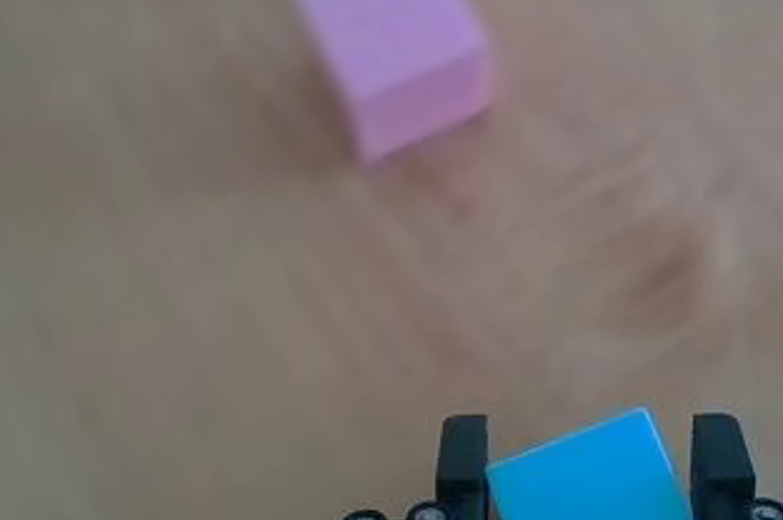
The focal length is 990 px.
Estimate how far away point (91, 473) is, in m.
0.193
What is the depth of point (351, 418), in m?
0.200
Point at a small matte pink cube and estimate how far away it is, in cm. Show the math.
Pixel: (388, 16)
Edges: (331, 73), (477, 14)
Apparent size = √((477 − 331)² + (73 − 14)²) = 157 px
Real size ≈ 3.2 cm
Distance from the camera = focal length × real size ÷ apparent size = 990 × 3.2 ÷ 157 = 20.2 cm
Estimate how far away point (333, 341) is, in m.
0.206
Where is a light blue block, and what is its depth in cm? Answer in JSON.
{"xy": [589, 503], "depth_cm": 16.6}
